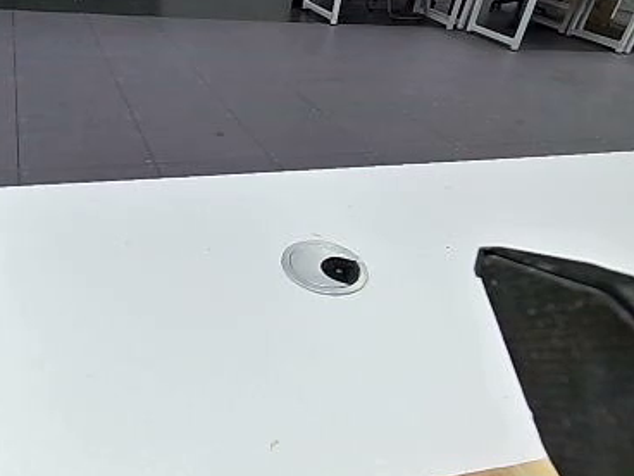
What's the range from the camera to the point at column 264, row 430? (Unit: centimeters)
24.5 cm
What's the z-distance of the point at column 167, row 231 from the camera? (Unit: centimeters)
37.4 cm
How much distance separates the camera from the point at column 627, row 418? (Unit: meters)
0.065 m
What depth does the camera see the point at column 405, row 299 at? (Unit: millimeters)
358 mm
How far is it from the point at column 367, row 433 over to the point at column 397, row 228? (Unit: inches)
8.5 in
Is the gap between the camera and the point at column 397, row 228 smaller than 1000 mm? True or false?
true
